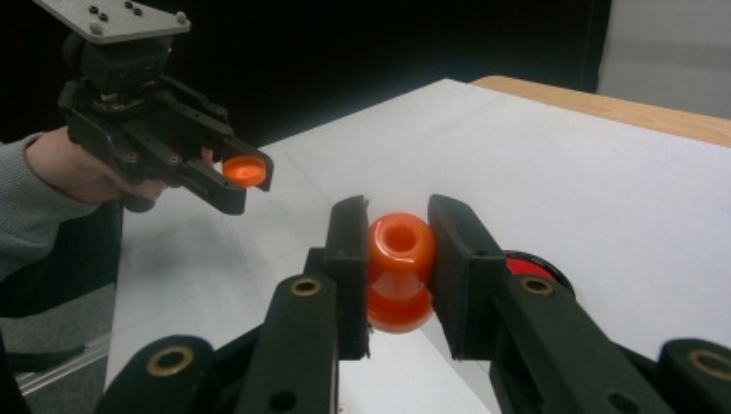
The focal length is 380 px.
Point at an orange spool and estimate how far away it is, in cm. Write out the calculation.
Position in the image: (402, 237)
Opposite edges: (400, 332), (403, 215)
Apparent span = sqrt((403 - 400)**2 + (332 - 215)**2) = 117 px
Actual span ~ 3.0 cm
Distance = focal length * actual span / apparent span = 380 * 3.0 / 117 = 9.7 cm
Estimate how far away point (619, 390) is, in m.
0.047
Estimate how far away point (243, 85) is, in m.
0.617
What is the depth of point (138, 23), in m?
0.208
